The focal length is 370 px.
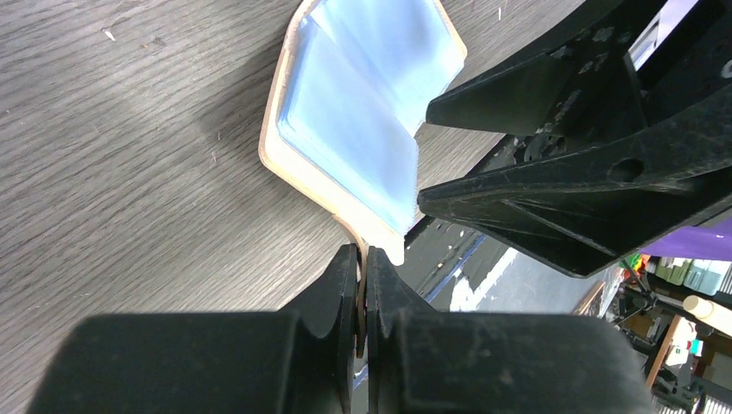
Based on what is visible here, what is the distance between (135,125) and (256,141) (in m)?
0.049

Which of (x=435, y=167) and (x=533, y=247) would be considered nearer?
(x=533, y=247)

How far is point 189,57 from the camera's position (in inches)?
5.64

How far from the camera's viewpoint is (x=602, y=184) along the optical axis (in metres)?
0.118

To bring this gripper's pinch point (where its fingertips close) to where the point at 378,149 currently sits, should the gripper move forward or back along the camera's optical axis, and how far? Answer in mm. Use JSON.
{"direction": "forward", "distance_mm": 29}

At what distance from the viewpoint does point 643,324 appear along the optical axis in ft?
10.081

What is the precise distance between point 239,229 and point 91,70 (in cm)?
8.3

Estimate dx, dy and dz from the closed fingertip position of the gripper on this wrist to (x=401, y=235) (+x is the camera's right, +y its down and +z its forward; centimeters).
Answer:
(2.1, -0.5, 4.1)

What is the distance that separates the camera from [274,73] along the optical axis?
16.7cm

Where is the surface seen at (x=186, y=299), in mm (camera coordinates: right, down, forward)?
(-80, 41, 166)

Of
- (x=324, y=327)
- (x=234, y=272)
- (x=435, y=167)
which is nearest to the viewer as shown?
(x=324, y=327)

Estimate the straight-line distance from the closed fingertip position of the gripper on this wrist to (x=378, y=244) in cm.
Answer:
3.5

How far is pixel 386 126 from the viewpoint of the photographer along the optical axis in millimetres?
187

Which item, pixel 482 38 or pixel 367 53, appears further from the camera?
pixel 482 38

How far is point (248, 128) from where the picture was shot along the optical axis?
166mm

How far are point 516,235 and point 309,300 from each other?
0.112m

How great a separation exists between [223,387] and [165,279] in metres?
0.148

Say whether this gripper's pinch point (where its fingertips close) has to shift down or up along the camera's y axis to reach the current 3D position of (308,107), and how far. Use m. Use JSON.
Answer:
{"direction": "up", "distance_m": 0.058}

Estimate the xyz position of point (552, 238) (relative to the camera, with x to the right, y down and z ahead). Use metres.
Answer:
(0.083, 0.014, 0.165)

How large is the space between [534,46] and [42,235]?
208mm

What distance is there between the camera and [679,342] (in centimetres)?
253.7

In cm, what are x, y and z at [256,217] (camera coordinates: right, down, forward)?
(-5.3, 0.5, 18.0)

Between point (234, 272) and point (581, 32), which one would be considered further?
point (234, 272)

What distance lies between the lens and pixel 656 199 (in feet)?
0.418

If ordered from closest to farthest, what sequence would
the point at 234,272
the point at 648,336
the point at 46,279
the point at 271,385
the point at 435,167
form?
the point at 271,385, the point at 46,279, the point at 234,272, the point at 435,167, the point at 648,336

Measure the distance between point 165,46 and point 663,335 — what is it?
11.181ft

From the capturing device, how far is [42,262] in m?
0.128
